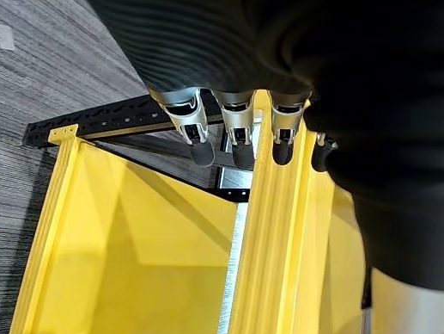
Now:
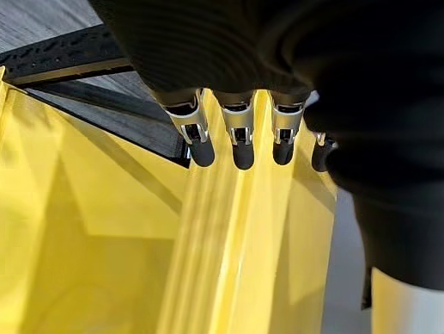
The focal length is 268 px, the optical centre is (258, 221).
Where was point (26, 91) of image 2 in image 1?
[94, 143]
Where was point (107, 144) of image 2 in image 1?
[157, 182]
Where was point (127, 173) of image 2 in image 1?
[172, 207]
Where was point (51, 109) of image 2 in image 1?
[113, 157]
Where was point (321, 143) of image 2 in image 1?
on the gripper
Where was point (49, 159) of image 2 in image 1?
[110, 199]
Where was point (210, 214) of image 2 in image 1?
[266, 253]
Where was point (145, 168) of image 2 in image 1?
[187, 201]
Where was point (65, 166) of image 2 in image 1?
[123, 204]
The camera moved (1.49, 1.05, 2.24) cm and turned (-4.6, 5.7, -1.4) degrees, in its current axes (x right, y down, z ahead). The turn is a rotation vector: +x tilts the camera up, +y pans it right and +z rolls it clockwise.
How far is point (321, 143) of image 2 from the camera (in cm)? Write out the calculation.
Match in image 1: it moves with the camera, so can't triangulate
Estimated depth ≈ 14.8 cm
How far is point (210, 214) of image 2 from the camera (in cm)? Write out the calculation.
Match in image 1: (266, 253)
Lens distortion: small
Without the rotation = (266, 253) rotated by (4.6, -5.7, 1.4) degrees = (239, 231)
Disparity in x = 239 − 210 = 29 px
Pixels from centre = 239 − 258 = -19 px
Depth = (focal length × move right − pixels from centre × move ahead) ÷ disparity = (268 × 1.49 − (-19) × 2.24) ÷ 29 = (399.32 − (-42.56)) ÷ 29 = 441.88 ÷ 29 = 15.2 cm
